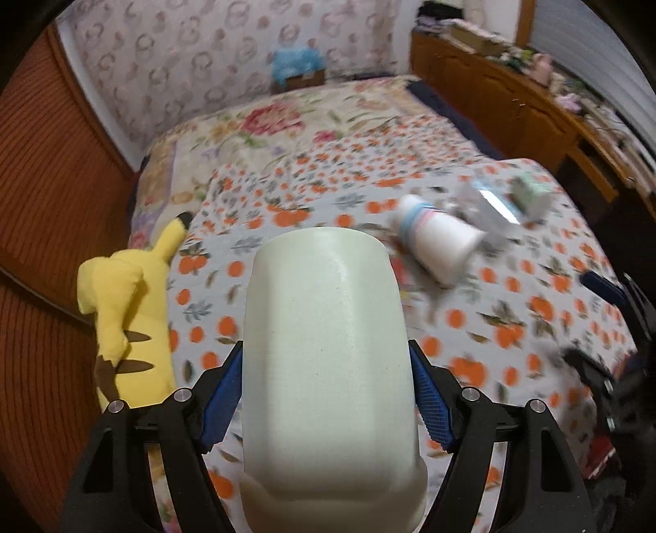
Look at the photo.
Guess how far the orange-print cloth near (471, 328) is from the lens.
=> 22.8 cm
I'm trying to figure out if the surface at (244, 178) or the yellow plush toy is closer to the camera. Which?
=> The yellow plush toy
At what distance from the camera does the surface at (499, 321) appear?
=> 22.7 cm
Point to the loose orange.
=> No loose orange in this image
